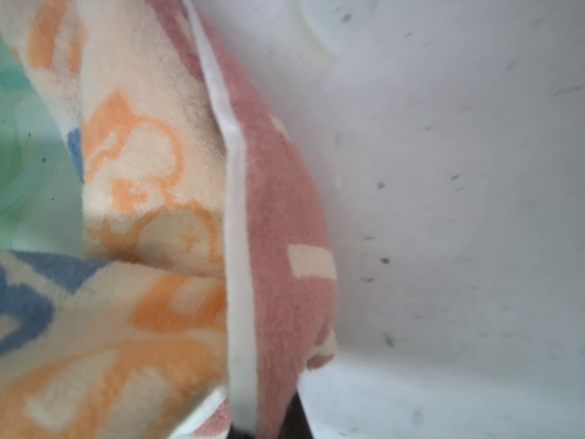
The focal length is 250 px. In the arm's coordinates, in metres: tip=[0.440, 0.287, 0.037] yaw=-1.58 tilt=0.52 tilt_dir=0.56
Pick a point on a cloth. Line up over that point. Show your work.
Cloth: pixel (34, 319)
Spot straight below the gripper: (281, 342)
Gap right in the picture ≈ -0.077 m
Gap up in the picture ≈ 0.020 m
Picture right, in the arm's axes = (cos(yaw), sin(yaw)) = (cos(-1.58), sin(-1.58)) = (-0.009, -1.000)
Picture up, in the arm's axes = (-sin(yaw), cos(yaw)) = (1.000, -0.009)
Move = gap right · picture right + gap up · picture up = -0.077 · (-0.009, -1.000) + 0.020 · (1.000, -0.009) = (0.021, 0.077) m
New position = tip + move = (0.440, 0.287) + (0.021, 0.077) = (0.461, 0.364) m
Length of the move = √(0.021² + 0.077²) = 0.080 m
Lined up before the move (within 0.02 m)? 0.080 ≥ 0.02, so no
